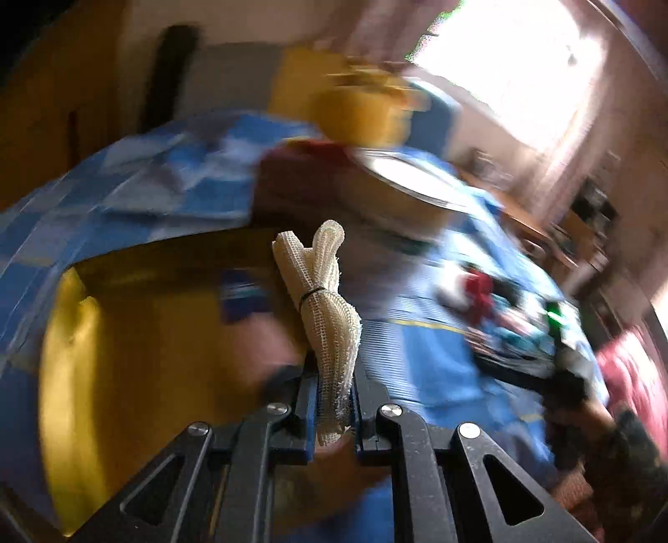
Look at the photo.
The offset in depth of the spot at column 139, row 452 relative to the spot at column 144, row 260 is -9.7 cm.
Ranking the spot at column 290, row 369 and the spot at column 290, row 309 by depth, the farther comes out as the spot at column 290, row 309.
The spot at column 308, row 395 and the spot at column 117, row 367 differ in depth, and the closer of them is the spot at column 308, row 395.
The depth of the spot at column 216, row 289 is 26.6 cm.
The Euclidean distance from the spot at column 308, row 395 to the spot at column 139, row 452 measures 19.1 cm.
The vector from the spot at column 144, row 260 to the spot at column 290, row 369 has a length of 20.8 cm.
